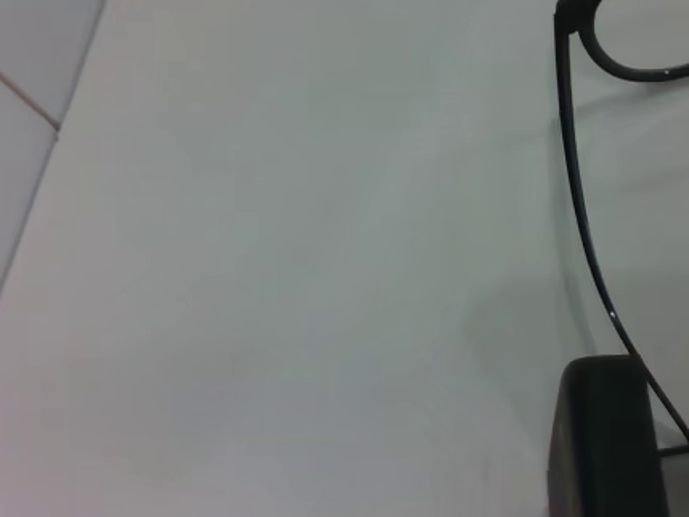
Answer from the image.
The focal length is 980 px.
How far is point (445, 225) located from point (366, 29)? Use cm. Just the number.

11.9

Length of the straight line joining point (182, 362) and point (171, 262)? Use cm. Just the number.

5.0

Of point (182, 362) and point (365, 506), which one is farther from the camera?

point (182, 362)

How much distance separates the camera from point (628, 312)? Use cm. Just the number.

29.9

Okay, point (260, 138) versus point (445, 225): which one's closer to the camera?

point (445, 225)

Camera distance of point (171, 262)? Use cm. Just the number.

40.5

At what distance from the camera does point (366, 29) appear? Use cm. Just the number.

42.6

